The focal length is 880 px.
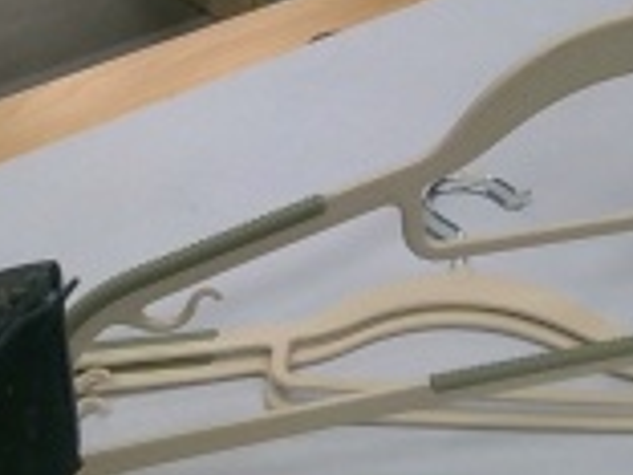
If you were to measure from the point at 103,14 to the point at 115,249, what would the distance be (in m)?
1.655

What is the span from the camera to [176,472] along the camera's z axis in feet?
1.044

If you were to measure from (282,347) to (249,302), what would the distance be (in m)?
0.037

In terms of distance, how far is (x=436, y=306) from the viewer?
1.234 feet

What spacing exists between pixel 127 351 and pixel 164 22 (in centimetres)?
167.6

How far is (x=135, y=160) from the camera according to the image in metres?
0.468

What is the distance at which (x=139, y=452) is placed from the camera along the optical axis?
1.027 feet

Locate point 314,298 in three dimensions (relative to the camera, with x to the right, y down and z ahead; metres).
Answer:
(0.000, 0.027, 0.385)

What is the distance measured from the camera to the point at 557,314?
370mm

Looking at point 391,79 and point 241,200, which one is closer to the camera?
point 241,200

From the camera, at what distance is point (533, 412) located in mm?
333

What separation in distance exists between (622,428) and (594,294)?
7.7 cm

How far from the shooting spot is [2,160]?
1.643 ft

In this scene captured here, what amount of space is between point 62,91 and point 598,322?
360 millimetres

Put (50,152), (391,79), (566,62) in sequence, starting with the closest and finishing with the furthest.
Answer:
(566,62) < (50,152) < (391,79)

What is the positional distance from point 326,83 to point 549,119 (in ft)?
0.437

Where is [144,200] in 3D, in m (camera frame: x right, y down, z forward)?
(-0.085, -0.018, 0.441)

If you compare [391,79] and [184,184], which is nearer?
[184,184]

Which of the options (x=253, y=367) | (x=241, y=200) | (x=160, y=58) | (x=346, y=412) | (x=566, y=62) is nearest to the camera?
(x=566, y=62)

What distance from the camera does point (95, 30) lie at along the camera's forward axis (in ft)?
6.207

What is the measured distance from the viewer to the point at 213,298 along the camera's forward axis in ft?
1.264

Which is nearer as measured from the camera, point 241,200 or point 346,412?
point 346,412

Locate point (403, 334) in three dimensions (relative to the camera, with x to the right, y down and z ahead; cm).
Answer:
(3.7, 4.1, 36.9)
